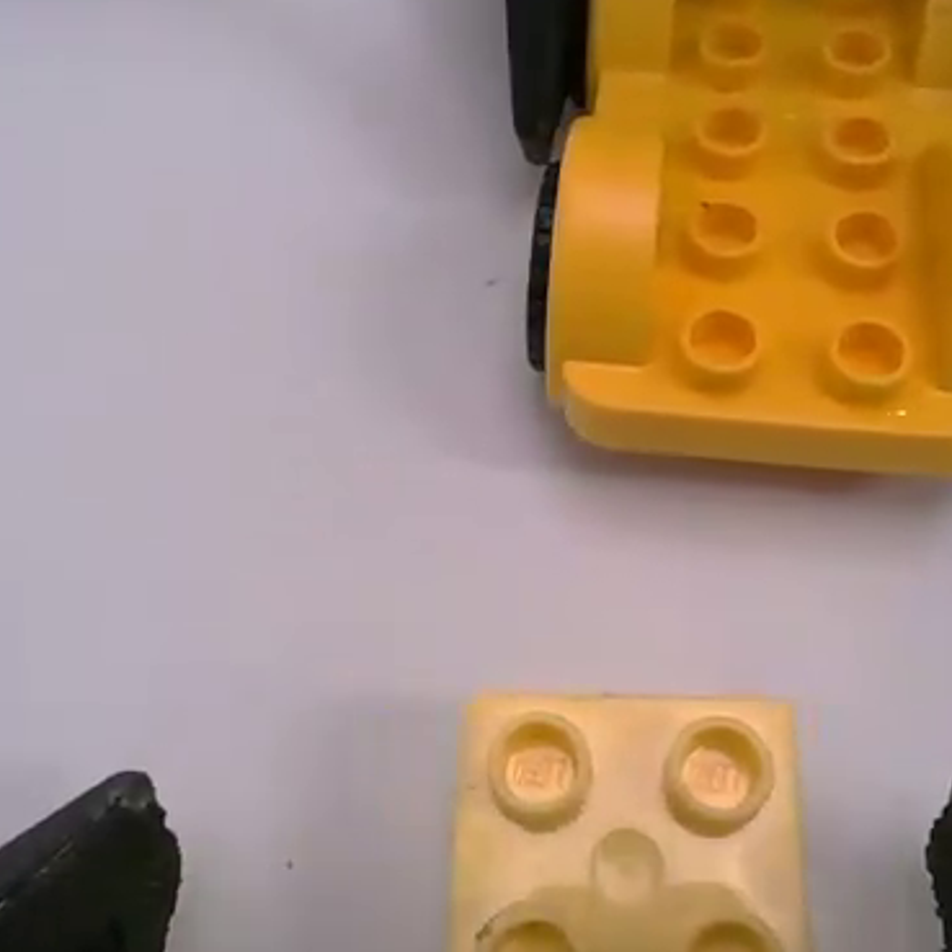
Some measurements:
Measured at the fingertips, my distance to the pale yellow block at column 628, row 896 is 1.0 cm.
